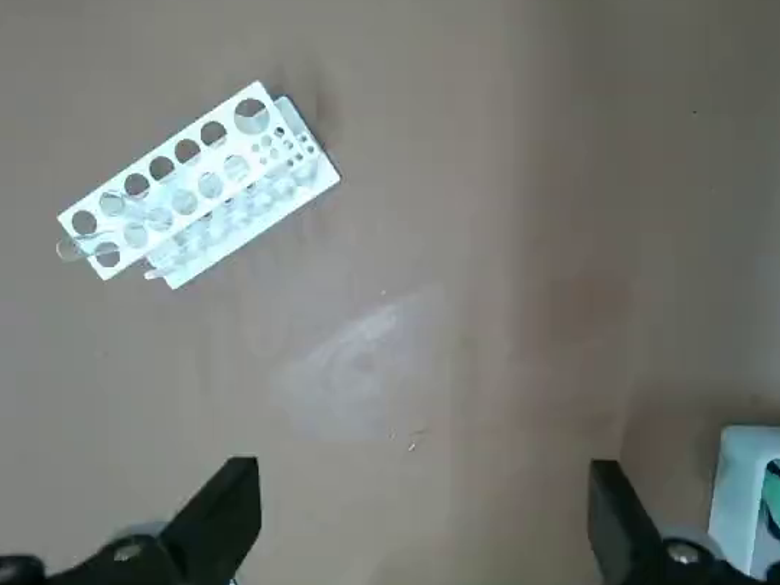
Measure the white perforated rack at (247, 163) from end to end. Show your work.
Actual size ≈ 23.9 cm
Opposite edges: (93, 267), (306, 125)
Size in pixels = √((306 - 93)² + (267 - 125)²) = 256 px
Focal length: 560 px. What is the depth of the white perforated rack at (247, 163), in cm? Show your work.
Depth = focal length × actual size / size in pixels = 560 × 23.9 / 256 = 52.3 cm
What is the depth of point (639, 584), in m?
0.125
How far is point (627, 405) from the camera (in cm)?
63.7
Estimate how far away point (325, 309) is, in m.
0.613
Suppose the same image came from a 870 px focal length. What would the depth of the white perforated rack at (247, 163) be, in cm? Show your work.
Depth = focal length × actual size / size in pixels = 870 × 23.9 / 256 = 81.2 cm
